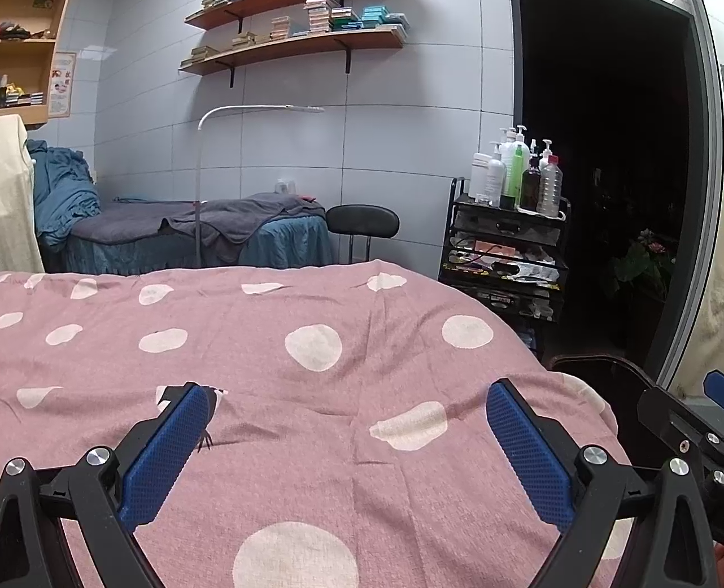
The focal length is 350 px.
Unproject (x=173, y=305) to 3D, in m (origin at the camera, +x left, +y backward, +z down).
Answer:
(0.295, -0.488, 0.019)

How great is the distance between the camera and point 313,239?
1.328 metres

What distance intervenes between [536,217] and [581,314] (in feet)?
6.842

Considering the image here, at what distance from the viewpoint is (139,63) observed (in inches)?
67.38

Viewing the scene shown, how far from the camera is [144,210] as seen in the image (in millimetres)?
1483

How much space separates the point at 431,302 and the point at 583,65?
1.954 m

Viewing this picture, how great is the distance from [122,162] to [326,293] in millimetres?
2510

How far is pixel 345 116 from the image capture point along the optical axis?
55.77 inches

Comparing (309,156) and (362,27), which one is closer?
(362,27)

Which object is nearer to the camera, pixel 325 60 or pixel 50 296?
pixel 50 296

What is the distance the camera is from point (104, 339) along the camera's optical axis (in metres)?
0.384

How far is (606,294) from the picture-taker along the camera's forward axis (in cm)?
180.0

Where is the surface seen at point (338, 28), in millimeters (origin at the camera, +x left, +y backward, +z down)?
(88, -1155, -1123)

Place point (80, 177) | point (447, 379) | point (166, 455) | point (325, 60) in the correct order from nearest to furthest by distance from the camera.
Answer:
point (166, 455) < point (447, 379) < point (325, 60) < point (80, 177)

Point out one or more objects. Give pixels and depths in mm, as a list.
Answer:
- black trolley (508,257): 818 mm
- black stool (362,223): 1427 mm
- pink dotted bed cover (325,302): 487 mm

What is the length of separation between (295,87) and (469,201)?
1.089 metres

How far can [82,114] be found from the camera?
6.198 ft

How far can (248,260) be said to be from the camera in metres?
1.041
